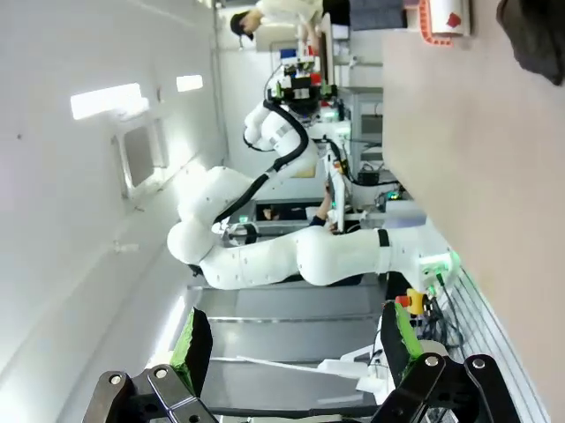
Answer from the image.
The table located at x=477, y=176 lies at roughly 0.4 meters from the camera.
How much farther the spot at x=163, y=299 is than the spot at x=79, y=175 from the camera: 1.2 meters.
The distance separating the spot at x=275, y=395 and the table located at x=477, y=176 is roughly 3.3 meters.
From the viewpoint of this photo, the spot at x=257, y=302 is 4.1 meters away.
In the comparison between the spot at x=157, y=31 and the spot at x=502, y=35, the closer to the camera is the spot at x=502, y=35.
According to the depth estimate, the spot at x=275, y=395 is 3.0 meters from the camera.
